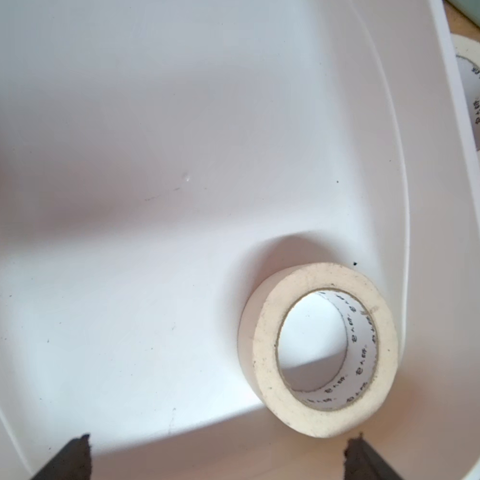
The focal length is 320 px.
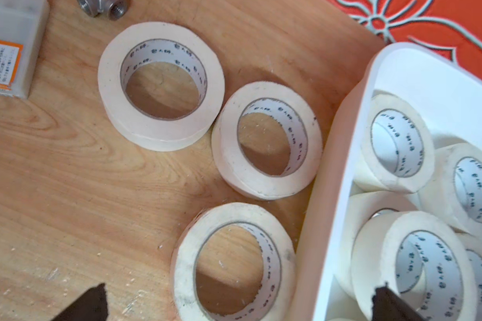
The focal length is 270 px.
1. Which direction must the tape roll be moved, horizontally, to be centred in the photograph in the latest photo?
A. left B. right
B
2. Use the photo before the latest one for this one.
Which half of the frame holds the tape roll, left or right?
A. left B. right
B
